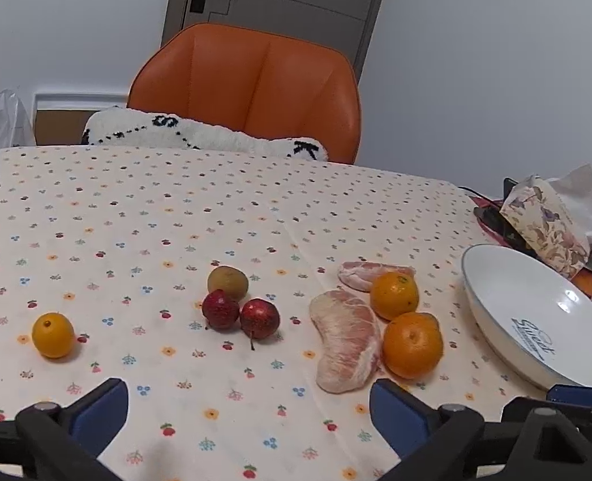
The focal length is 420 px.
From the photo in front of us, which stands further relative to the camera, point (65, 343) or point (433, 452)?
point (65, 343)

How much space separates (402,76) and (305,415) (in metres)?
1.613

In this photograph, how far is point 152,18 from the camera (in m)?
1.421

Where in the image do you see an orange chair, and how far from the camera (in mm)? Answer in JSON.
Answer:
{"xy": [247, 87], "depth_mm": 861}

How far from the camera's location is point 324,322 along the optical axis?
281 mm

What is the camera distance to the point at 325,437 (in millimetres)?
211

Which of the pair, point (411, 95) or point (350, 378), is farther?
point (411, 95)

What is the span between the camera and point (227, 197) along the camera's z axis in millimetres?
432

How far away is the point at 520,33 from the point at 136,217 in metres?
1.251

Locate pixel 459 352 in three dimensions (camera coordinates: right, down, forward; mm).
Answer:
(131, 85, 308)

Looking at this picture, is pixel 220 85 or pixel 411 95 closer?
pixel 220 85

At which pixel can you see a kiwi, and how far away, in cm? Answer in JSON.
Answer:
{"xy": [227, 283], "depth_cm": 27.5}

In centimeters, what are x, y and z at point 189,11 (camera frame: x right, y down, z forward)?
(-39.2, -91.9, 145.0)

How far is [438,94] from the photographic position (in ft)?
4.602

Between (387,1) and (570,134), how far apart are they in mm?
1085

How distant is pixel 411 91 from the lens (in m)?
1.532

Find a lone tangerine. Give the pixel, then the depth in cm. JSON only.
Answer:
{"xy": [53, 335], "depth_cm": 19.5}

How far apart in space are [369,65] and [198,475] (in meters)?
1.884

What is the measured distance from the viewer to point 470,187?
1278 millimetres

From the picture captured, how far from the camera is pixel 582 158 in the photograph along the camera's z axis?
35.34 inches
